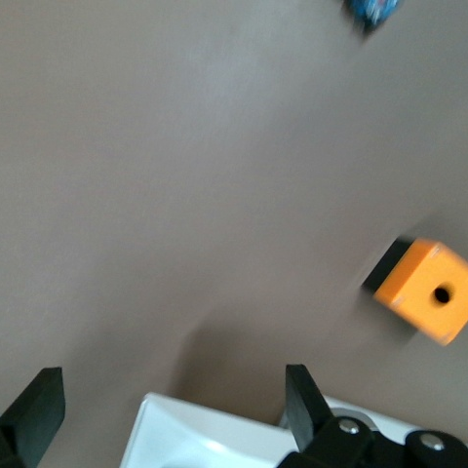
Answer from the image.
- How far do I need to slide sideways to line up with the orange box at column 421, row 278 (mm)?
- 229 mm right
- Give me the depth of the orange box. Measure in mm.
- 364 mm
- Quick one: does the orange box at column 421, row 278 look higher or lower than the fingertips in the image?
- higher
